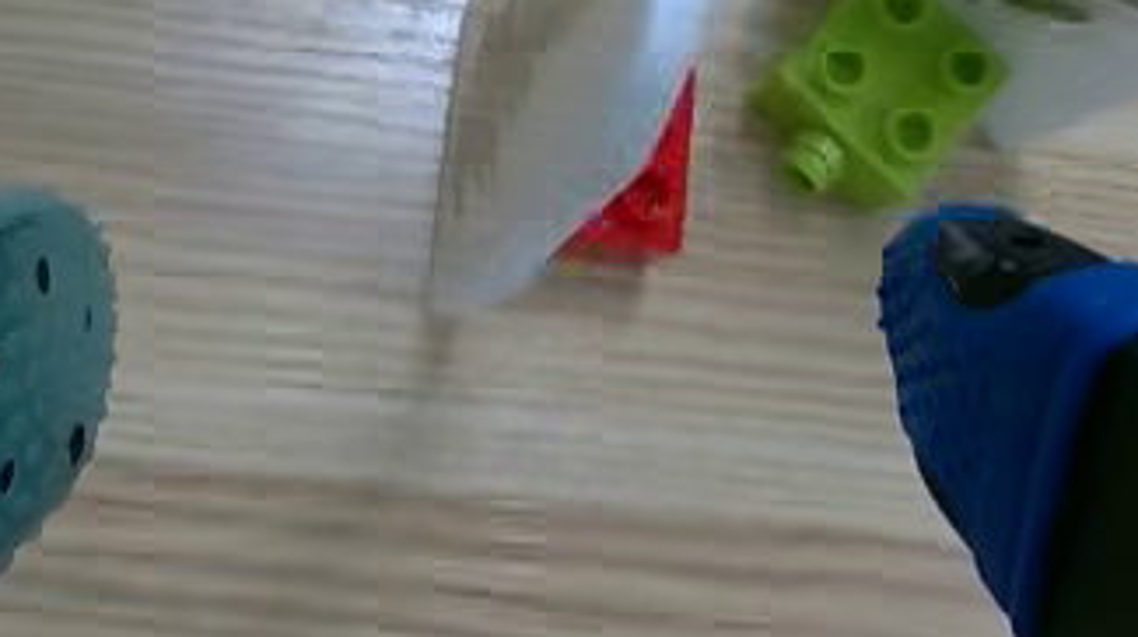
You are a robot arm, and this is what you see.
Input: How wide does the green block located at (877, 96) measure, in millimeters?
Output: 41 mm
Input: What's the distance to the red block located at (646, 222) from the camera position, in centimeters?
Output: 23.3 cm
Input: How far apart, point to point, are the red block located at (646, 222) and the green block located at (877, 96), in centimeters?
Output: 4.8 cm
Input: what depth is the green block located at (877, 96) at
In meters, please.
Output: 0.244 m
